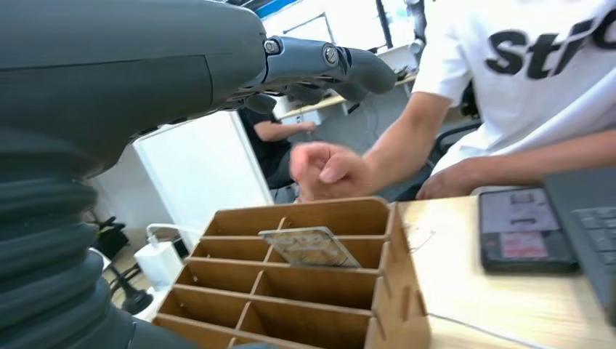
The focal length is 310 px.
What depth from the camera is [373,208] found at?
233 millimetres
